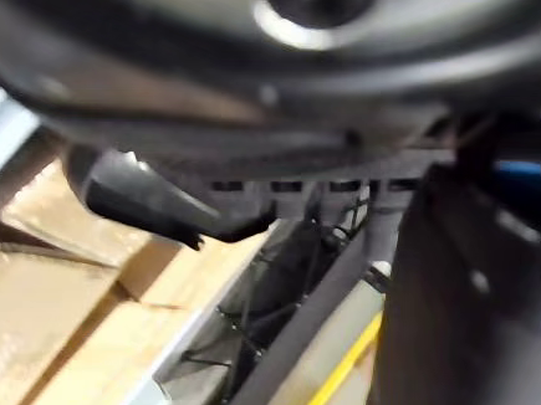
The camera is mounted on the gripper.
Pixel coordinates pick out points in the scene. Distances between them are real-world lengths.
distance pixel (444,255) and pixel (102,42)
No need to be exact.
distance from pixel (444,255) to pixel (102,42) is roughly 0.05 metres
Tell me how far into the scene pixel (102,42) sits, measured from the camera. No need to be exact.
From where the picture was taken, pixel (102,42) is about 0.05 metres away.
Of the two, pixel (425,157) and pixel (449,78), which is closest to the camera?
Of pixel (425,157) and pixel (449,78), nearest the camera position is pixel (449,78).
